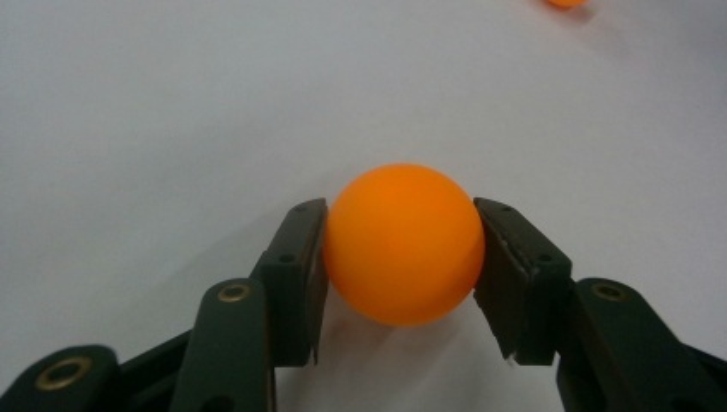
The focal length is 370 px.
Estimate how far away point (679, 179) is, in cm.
17.4
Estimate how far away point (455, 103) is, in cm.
17.3
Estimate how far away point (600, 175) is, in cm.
16.6
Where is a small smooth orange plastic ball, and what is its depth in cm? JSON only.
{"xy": [405, 234], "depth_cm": 7.8}
